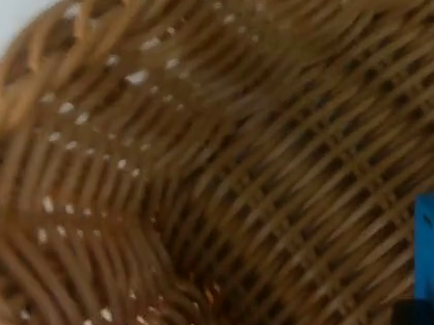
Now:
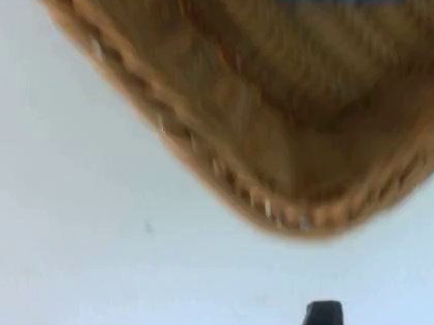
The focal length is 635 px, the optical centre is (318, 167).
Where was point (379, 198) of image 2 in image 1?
out of view
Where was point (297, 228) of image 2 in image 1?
out of view
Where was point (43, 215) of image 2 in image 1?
out of view
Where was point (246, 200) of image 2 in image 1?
out of view
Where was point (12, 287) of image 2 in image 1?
out of view
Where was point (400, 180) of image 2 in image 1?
out of view
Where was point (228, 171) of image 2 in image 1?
out of view
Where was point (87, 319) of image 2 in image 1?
out of view
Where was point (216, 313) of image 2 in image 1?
out of view
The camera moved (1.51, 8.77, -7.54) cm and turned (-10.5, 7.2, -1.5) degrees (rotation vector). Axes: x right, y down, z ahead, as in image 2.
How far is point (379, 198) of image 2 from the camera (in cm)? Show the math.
Same point in image 1: out of view, so can't triangulate
Estimated depth ≈ 20.6 cm
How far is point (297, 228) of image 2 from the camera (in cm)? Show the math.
Same point in image 1: out of view, so can't triangulate
Estimated depth ≈ 20.7 cm
